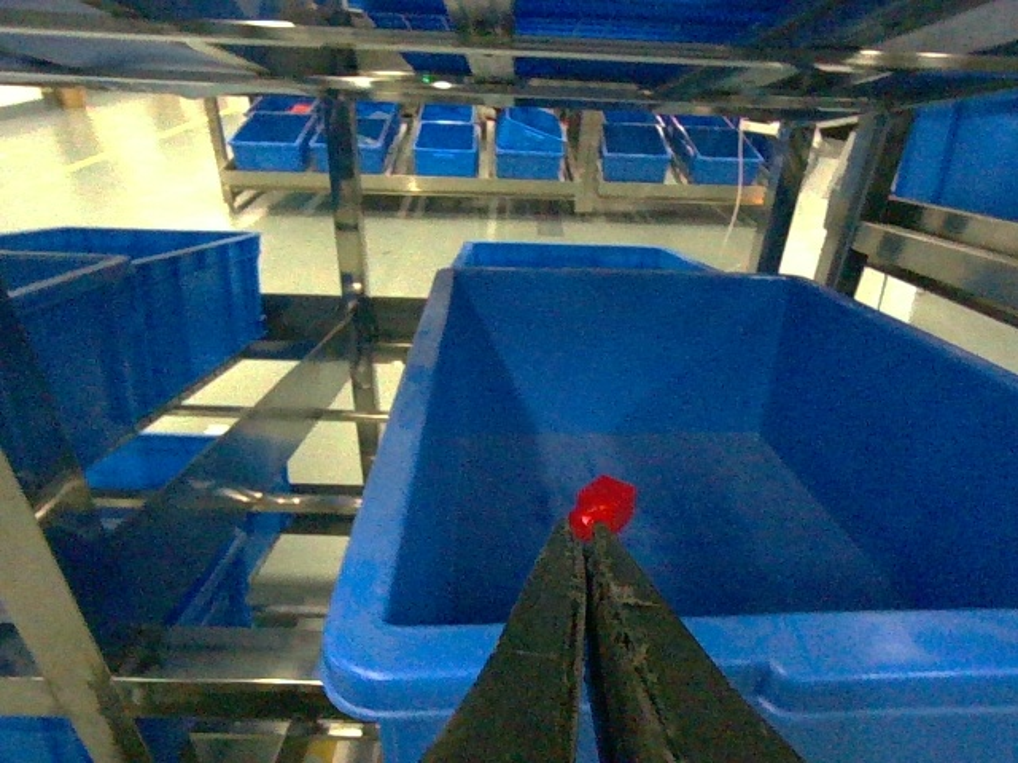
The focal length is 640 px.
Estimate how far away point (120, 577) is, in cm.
38.0
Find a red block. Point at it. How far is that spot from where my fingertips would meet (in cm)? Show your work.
Where the fingertips would meet: pixel (572, 537), depth ≈ 10.1 cm
Red block: pixel (603, 503), depth ≈ 50.3 cm
Forward = object depth - fingertip depth = 50.3 - 10.1 = 40.2 cm
Right of the fingertips ≈ 6.1 cm
Down from the fingertips ≈ 6.4 cm
Distance = √(forward² + right² + down²) = √(40.2² + 6.1² + 6.4²) = 41.2 cm
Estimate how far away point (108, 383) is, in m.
0.608
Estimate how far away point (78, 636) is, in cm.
34.8
